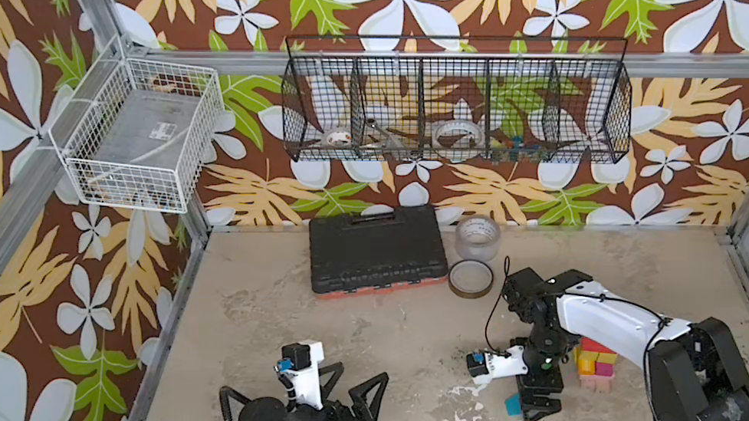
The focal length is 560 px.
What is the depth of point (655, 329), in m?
0.62
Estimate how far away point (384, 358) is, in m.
1.03
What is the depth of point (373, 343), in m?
1.04
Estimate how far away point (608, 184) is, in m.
1.18
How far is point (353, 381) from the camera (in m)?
1.00
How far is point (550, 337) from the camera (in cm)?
82.1
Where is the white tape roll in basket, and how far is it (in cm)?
(450, 133), 99.8 cm
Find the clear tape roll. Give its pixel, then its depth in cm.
(477, 237), 121.3 cm
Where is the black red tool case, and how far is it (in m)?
(380, 251), 1.146 m
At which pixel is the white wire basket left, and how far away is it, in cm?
(140, 135), 87.6 cm
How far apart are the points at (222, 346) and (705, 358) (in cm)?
82.1
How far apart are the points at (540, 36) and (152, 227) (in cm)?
79.0
